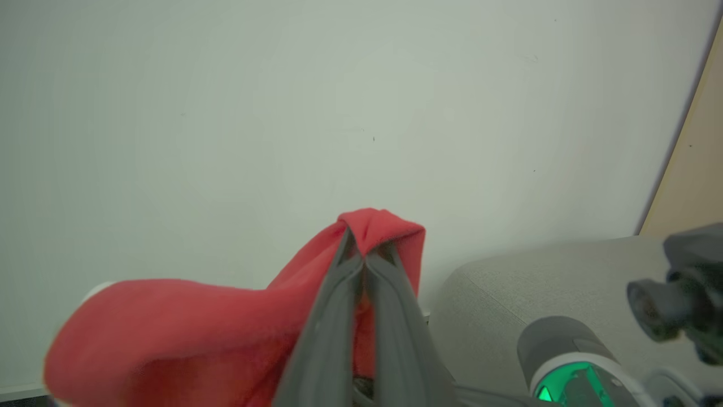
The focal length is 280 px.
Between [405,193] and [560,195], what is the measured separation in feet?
2.003

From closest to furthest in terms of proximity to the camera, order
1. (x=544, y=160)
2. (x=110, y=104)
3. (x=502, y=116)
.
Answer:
(x=110, y=104), (x=502, y=116), (x=544, y=160)

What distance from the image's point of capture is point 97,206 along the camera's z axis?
44.4cm

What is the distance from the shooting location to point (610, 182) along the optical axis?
39.62 inches

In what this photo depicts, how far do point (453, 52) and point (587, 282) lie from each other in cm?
59.9

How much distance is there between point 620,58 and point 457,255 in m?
0.794

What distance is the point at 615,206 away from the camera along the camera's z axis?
3.567 feet

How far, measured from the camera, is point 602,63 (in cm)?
77.2

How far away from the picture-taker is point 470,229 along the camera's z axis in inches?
31.82

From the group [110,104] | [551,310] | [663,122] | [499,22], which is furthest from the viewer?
[663,122]

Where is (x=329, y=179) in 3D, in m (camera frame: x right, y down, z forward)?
(-0.076, -0.082, 0.592)

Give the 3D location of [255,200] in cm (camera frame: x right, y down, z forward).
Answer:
(-22.0, -3.4, 54.6)

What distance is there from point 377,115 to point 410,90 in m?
0.094

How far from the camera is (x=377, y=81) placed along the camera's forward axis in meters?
0.562

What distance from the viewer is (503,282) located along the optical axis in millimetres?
593

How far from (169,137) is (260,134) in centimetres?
15.2

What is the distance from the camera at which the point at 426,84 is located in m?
0.603

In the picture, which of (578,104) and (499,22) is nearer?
(499,22)

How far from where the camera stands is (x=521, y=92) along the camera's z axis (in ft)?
2.308

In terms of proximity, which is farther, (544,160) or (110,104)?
(544,160)

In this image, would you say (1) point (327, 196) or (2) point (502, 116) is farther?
(2) point (502, 116)

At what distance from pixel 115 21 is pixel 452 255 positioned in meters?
0.876

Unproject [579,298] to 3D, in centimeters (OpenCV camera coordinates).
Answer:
(43.5, 16.4, 53.9)
